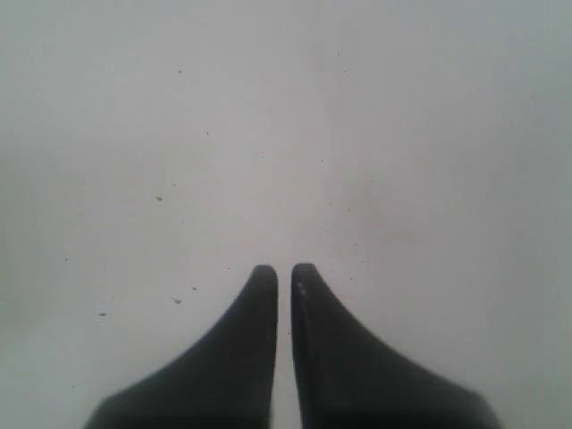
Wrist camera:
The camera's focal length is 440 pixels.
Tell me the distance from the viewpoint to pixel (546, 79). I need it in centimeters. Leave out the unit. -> 61.3
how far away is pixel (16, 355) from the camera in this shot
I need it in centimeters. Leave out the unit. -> 55.9
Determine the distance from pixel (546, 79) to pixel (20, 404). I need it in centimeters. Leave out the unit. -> 81.6
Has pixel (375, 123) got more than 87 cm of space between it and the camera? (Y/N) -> N
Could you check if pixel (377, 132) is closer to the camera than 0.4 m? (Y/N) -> N
